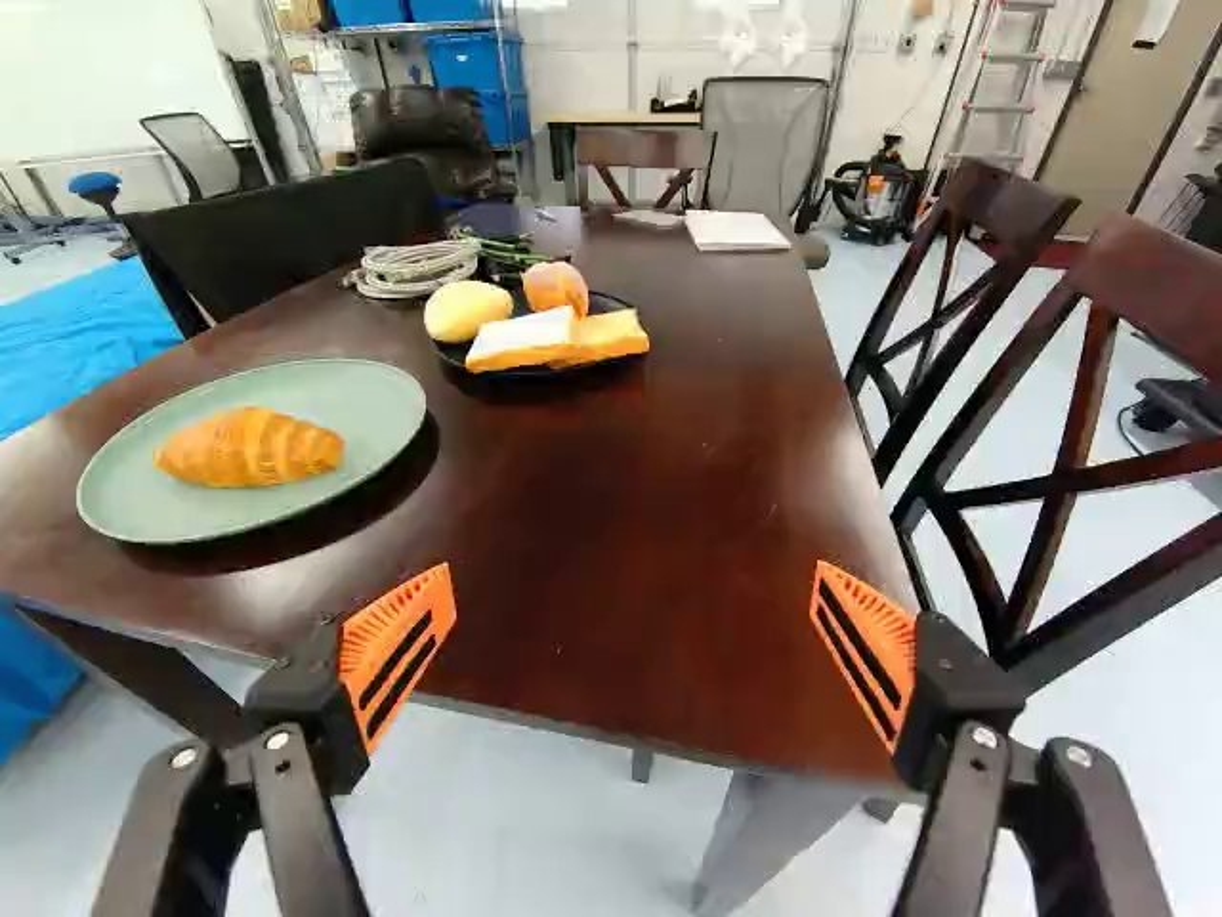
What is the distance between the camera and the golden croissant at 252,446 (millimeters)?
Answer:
327 mm.
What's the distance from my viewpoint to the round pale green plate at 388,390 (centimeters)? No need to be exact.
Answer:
Close to 42 cm.
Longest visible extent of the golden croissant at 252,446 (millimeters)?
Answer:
Roughly 136 mm at its longest.
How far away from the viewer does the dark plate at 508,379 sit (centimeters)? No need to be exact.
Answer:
About 47 cm from the camera.
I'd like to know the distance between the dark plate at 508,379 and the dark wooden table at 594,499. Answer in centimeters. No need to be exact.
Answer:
The distance is about 20 cm.
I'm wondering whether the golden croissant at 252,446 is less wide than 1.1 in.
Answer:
nope
